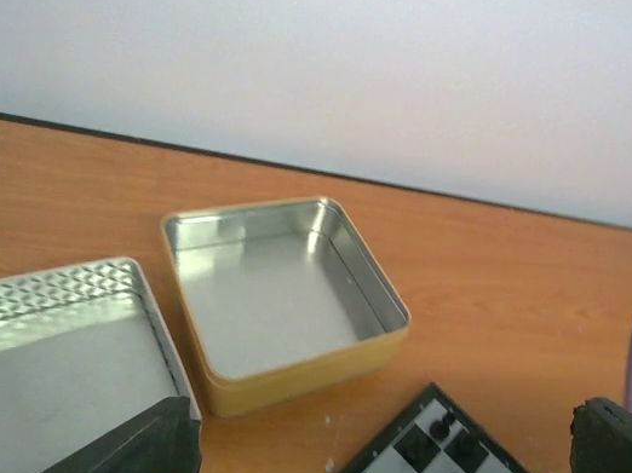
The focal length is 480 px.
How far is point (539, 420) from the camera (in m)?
0.463
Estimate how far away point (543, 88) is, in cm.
61.2
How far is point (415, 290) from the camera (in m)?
0.535
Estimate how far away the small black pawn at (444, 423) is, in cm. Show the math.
Actual size: about 2.5 cm
Edges: (432, 437), (453, 415)
Apparent size = sqrt((453 - 432)^2 + (437 - 415)^2) = 30 px
Distance = focal length * actual size / apparent size = 480 * 2.5 / 30 = 40.0 cm
